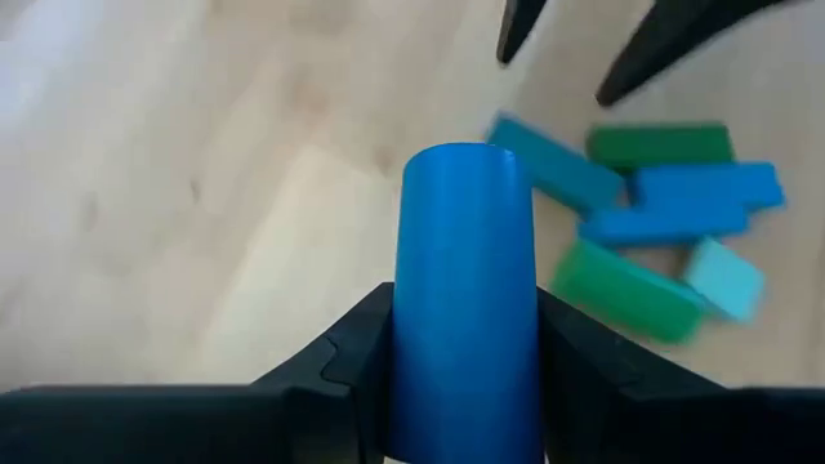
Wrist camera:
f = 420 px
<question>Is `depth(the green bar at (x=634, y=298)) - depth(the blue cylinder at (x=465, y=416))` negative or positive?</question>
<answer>Positive</answer>
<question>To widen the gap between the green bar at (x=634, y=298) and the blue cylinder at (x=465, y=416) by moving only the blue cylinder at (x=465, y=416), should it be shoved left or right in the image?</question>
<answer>Left</answer>
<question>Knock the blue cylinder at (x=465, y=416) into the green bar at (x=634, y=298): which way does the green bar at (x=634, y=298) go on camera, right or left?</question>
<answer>Right</answer>
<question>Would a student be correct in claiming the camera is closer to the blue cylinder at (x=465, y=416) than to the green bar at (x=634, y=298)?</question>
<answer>Yes</answer>
